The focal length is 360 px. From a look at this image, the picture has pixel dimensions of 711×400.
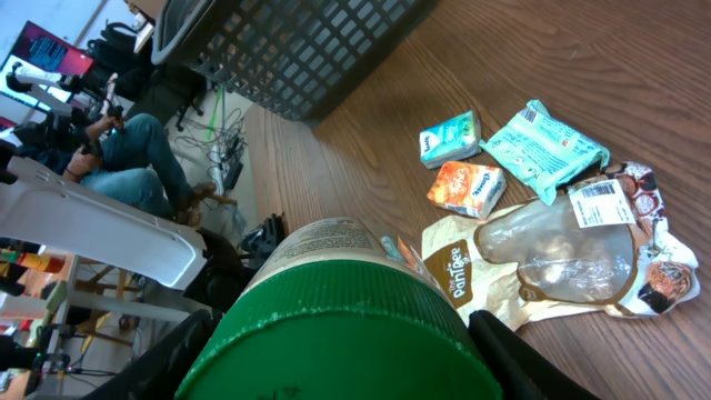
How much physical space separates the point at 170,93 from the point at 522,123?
399.4 centimetres

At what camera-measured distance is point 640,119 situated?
0.340 meters

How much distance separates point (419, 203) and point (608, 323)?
233 mm

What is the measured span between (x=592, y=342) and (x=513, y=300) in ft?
0.218

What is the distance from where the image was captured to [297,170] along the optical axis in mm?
671

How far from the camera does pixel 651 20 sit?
37.1 centimetres

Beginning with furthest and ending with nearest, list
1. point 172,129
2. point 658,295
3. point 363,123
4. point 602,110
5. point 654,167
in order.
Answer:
point 172,129
point 363,123
point 602,110
point 654,167
point 658,295

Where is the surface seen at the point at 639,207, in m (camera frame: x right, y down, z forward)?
(0.240, 0.007, 0.298)

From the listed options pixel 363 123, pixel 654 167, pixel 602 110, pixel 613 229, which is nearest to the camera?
pixel 613 229

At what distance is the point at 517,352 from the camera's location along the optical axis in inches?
3.28

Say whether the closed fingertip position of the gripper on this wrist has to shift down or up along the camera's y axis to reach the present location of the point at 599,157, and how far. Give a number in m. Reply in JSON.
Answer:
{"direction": "up", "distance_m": 0.072}

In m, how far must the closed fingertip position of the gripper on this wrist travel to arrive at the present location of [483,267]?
0.276

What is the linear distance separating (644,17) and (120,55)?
13.645 ft

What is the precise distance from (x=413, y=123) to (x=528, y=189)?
20.2 cm

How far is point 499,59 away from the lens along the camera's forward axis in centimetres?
47.6

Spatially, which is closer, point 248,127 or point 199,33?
point 199,33

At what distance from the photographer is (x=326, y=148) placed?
25.29 inches

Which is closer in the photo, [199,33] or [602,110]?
[602,110]

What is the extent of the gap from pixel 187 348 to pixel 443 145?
0.403 meters

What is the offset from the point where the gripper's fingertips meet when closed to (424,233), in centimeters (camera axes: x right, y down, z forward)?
(8.8, 0.8, 34.2)

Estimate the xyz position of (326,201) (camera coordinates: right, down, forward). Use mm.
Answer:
(-43, 5, 585)

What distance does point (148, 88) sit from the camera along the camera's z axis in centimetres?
354.3

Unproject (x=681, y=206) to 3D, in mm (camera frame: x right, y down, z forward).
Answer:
(272, 6, 295)

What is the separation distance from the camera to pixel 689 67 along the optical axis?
0.332 meters

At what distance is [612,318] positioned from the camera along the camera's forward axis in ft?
0.967

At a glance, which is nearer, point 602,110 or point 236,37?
point 602,110

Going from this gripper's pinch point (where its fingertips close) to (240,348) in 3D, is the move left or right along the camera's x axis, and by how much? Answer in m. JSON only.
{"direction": "left", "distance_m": 0.020}
